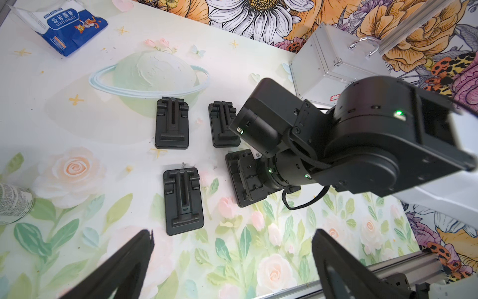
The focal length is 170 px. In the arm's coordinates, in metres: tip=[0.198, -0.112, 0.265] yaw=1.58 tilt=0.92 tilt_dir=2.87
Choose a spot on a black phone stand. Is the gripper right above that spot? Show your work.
Black phone stand: at (183, 202)
Spot straight below the gripper: (189, 226)
Error right in the picture ~ -0.016 m
Error up in the picture ~ 0.038 m
Picture right, in the arm's axes = (cos(yaw), sin(yaw)) = (cos(1.58), sin(1.58)) = (-0.009, 1.000)
Picture up, in the arm's axes = (-sin(yaw), cos(yaw)) = (-1.000, -0.009)
Move = error right * picture right + error up * picture up = -0.016 * (-0.009, 1.000) + 0.038 * (-1.000, -0.009) = (-0.038, -0.016) m
Goal = tip + move = (0.198, -0.112) + (-0.038, -0.016) = (0.160, -0.128) m
Distance to move = sqrt((-0.038)**2 + (-0.016)**2) = 0.041 m
Lined up (within 0.02 m)? 0.041 >= 0.02, so no
